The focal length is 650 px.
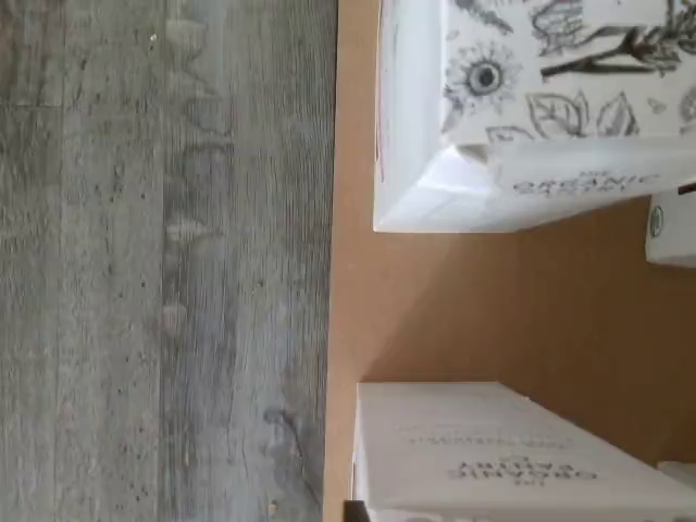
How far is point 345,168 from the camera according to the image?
30.4 cm

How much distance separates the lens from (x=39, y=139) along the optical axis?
0.361m

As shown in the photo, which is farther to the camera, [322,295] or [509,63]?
[322,295]

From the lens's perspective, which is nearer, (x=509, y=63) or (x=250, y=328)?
(x=509, y=63)

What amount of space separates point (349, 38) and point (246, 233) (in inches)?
4.83

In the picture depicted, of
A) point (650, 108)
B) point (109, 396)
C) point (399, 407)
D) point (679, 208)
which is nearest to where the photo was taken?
point (650, 108)

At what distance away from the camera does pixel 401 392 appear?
271mm

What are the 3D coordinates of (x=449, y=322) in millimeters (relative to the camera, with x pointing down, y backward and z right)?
(23, -303, 43)

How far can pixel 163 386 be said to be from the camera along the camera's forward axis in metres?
0.364

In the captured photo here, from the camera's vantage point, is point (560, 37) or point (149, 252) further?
point (149, 252)

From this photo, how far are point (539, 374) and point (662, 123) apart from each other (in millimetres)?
204

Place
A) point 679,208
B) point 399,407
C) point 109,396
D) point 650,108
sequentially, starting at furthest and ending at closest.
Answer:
point 109,396 > point 679,208 > point 399,407 > point 650,108

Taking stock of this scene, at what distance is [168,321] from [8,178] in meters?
0.116

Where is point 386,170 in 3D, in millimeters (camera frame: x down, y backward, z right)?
(-36, -226, 10)

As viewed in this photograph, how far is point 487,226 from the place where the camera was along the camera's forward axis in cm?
26.8

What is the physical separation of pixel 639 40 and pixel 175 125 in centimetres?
29.5

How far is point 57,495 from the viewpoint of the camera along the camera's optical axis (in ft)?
1.176

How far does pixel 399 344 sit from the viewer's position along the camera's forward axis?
30.3 centimetres

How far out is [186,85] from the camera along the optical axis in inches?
14.48

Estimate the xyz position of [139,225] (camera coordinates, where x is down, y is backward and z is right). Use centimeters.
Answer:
(-2.6, -36.4, -12.1)

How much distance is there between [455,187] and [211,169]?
0.243m

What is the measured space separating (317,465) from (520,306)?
5.93 inches

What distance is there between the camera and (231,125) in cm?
36.9
